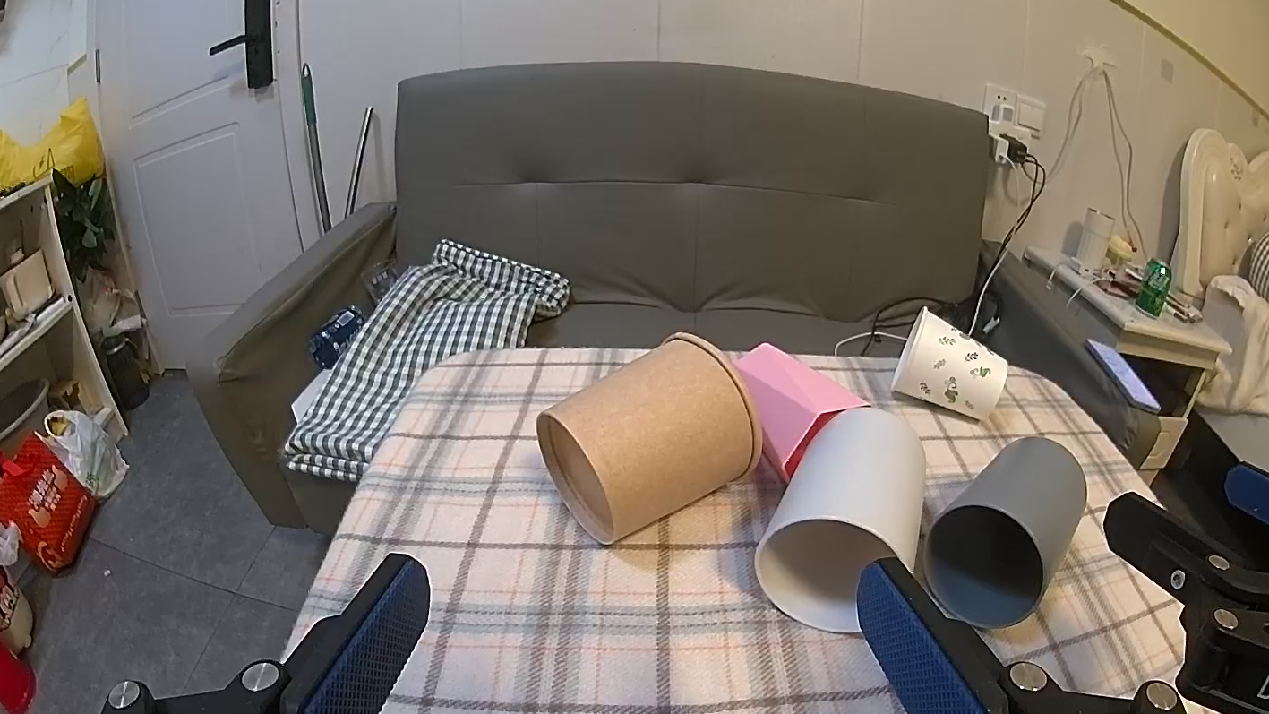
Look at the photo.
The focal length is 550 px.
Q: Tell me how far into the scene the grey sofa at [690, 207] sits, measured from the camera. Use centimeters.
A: 92.6 centimeters.
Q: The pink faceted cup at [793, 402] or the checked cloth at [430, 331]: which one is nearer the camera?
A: The pink faceted cup.
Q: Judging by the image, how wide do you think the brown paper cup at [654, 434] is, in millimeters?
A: 77 millimeters.
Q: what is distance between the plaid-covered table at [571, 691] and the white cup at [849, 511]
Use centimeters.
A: 13.6 centimeters.
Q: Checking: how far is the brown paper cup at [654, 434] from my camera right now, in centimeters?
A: 25.3 centimeters.
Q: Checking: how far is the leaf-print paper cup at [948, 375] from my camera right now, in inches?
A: 14.3 inches.
